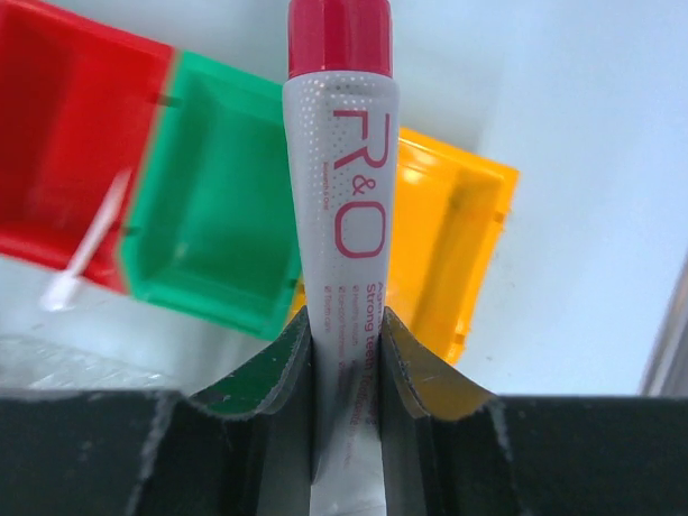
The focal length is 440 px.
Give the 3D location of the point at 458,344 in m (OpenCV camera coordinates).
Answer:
(0.079, 0.060, 0.302)

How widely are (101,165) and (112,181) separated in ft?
0.05

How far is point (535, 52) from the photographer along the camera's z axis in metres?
0.37

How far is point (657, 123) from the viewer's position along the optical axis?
376 millimetres

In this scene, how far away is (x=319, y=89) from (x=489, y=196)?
0.24 metres

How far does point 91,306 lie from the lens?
370 mm

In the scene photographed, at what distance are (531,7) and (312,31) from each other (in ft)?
1.15

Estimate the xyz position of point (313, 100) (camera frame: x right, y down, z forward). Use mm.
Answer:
(-7, -36, 101)

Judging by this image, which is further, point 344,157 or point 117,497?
point 344,157

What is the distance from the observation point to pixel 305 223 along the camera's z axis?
10.8 cm

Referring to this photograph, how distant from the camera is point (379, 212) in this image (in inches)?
4.24

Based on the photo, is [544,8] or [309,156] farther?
[544,8]

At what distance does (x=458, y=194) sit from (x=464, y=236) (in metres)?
0.05

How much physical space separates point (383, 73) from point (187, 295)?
266 mm

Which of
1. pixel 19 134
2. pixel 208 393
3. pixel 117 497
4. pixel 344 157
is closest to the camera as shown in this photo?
pixel 117 497

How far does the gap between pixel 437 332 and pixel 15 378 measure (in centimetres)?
35.3

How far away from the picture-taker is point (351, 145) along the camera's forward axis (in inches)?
4.06

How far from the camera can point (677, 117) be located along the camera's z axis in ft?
1.24

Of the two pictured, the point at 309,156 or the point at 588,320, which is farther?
the point at 588,320

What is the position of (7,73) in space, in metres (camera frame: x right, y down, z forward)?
(-0.228, -0.125, 0.300)

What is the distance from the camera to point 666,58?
373 mm

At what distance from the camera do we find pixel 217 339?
0.38 meters

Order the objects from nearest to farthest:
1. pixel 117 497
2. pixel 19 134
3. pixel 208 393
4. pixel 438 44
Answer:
pixel 117 497, pixel 208 393, pixel 19 134, pixel 438 44
